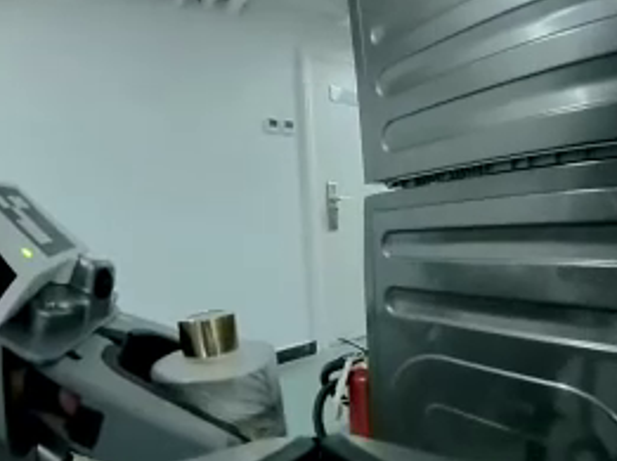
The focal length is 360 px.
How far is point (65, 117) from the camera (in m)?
1.44
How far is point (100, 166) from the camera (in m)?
1.56
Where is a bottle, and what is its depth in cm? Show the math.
Position in the image: (199, 351)
Endpoints: (179, 341), (238, 331)
Apparent span = √((238 − 179)² + (341 − 331)²) = 60 px
Physical span ≈ 3.0 cm
Depth = focal length × physical span ÷ apparent span = 360 × 3.0 ÷ 60 = 18.0 cm
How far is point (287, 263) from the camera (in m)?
2.20
